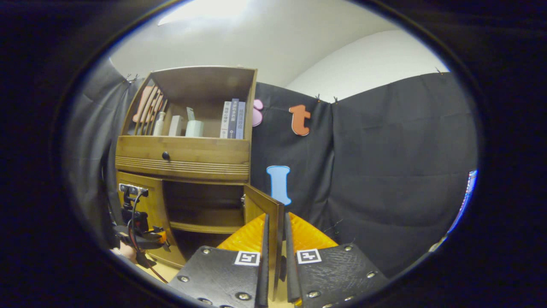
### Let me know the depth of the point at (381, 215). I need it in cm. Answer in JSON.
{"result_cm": 49.2}

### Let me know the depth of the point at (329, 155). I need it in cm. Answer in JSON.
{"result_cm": 89.3}

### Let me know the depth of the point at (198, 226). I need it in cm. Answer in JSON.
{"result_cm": 40.4}

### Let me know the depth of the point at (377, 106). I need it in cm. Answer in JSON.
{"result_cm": 66.0}

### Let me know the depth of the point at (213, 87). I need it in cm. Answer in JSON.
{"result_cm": 56.7}

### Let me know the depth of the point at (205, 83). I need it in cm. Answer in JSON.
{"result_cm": 52.5}

